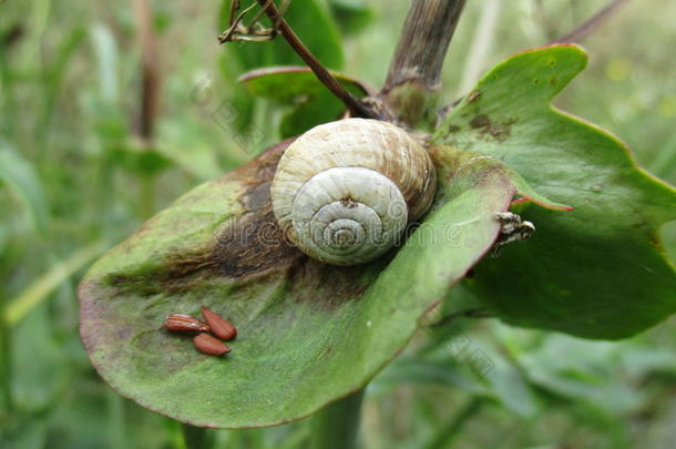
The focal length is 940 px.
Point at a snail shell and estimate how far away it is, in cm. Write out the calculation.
Pixel: (350, 190)
Endpoints: (277, 221), (428, 156)
Apparent size = sqrt((428 - 277)^2 + (221 - 156)^2) = 164 px
Physical size ≈ 1.5 cm
Depth = focal length * physical size / apparent size = 940 * 1.5 / 164 = 8.6 cm
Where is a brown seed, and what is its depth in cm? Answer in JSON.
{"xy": [184, 324], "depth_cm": 8.7}
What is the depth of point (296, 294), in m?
0.09
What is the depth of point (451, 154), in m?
0.09
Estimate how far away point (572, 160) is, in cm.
8.3
